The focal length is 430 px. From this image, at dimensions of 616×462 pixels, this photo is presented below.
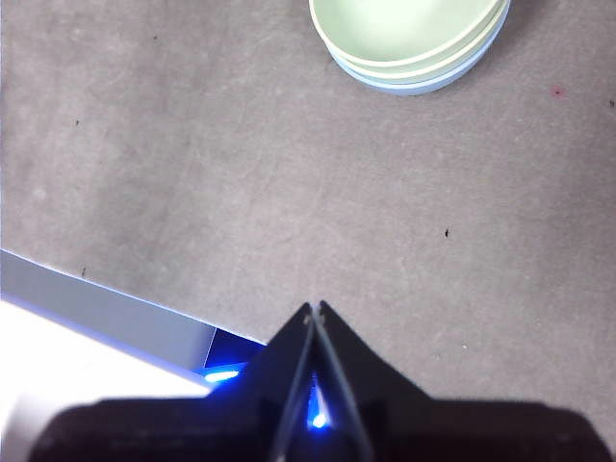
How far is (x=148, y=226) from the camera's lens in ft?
1.366

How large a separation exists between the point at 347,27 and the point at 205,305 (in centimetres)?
26.7

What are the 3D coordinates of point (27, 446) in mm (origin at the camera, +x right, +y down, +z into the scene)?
(-288, 217, 432)

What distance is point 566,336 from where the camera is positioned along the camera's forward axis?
12.14 inches

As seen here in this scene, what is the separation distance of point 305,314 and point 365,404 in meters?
0.049

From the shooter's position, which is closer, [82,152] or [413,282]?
[413,282]

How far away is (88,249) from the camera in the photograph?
43.3cm

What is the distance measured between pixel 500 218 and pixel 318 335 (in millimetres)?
261

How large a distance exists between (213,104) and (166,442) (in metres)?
0.395

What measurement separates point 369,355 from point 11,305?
1.590 feet

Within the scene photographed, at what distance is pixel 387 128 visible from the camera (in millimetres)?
363

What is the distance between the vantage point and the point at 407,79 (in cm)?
31.3

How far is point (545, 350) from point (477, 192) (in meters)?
0.124

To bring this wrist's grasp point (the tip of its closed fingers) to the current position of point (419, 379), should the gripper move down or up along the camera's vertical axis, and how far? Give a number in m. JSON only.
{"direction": "down", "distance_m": 0.089}

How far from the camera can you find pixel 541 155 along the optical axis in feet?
1.075

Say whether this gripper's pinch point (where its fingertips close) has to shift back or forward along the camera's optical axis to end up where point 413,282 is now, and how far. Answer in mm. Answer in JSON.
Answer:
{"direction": "forward", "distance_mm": 209}

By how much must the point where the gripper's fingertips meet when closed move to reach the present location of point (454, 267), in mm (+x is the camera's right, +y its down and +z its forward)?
(107, 3, 201)

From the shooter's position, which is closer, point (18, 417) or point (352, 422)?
point (352, 422)

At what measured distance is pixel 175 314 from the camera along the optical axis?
0.451 m

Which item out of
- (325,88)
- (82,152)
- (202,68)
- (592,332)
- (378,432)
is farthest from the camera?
(82,152)

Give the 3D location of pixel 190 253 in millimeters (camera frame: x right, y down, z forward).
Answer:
(-116, 22, 401)

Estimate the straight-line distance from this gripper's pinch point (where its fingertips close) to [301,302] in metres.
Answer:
0.236

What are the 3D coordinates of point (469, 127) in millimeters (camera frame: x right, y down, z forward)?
(121, -81, 344)

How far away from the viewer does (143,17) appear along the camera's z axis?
447mm

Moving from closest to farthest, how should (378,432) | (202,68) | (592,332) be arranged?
(378,432)
(592,332)
(202,68)

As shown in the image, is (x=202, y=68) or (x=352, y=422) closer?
(x=352, y=422)

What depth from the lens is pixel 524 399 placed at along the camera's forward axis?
31.1 centimetres
